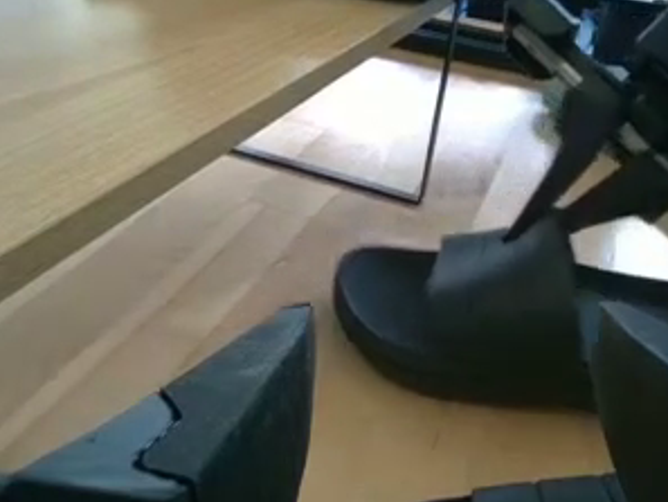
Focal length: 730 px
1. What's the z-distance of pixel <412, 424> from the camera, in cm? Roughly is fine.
Approximately 33 centimetres
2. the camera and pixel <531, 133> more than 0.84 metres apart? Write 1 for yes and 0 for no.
0
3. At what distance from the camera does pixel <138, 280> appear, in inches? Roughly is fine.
Approximately 16 inches
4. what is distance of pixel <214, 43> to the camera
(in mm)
Approximately 284 millimetres
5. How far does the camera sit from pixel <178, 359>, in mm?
Approximately 355 millimetres
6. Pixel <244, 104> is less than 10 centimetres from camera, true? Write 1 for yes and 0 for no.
0
